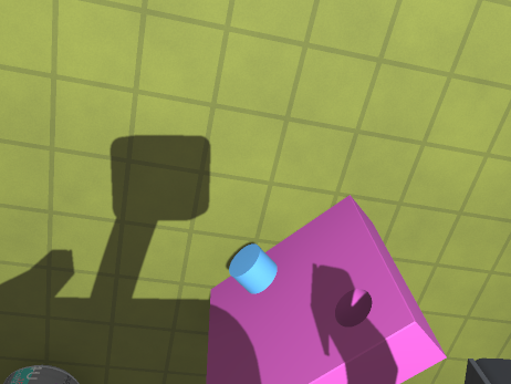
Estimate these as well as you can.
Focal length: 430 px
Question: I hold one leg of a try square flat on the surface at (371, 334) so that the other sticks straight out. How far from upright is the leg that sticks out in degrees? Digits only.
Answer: 90

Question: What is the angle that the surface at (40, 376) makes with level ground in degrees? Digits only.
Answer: 90

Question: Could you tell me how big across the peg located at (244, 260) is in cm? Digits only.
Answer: 2.2

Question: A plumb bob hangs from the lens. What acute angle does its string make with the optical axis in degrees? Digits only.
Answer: 30

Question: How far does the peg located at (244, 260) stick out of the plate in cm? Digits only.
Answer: 1.6

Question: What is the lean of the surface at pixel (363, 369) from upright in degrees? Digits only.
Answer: 90

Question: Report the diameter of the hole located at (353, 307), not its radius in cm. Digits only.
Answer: 1.9

